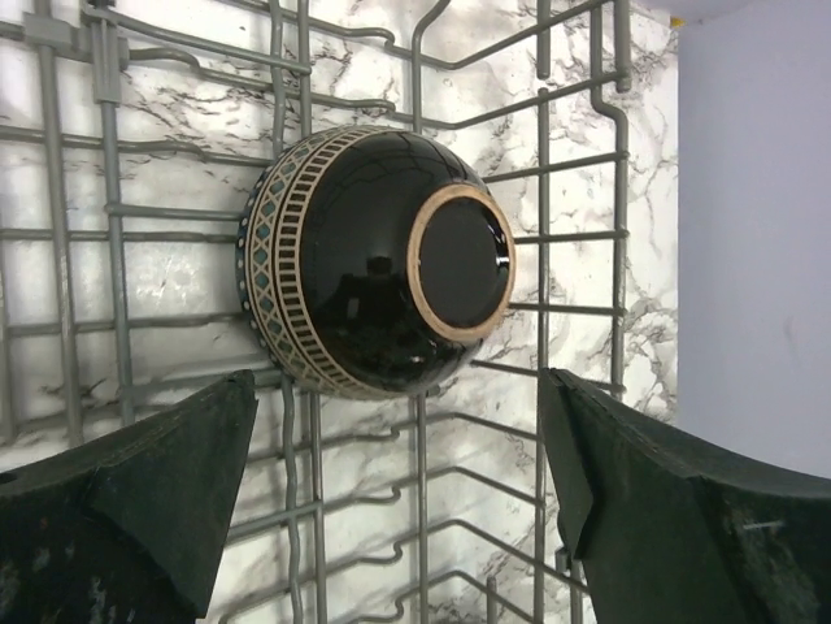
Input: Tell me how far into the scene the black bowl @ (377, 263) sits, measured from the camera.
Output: ~158 millimeters
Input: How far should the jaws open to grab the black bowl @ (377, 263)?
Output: ~100 millimeters
